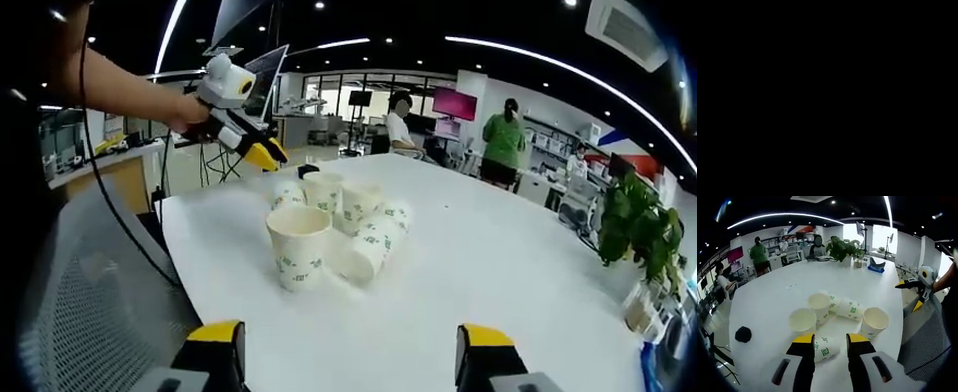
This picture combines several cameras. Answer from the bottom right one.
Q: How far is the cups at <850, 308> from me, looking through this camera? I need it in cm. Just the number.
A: 26.1
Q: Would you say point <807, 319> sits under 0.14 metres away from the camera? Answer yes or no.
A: no
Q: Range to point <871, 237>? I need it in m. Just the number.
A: 4.230
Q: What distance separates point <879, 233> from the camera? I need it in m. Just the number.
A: 3.705
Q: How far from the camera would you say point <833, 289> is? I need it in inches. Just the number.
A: 18.1
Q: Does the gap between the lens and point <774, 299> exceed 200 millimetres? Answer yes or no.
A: yes
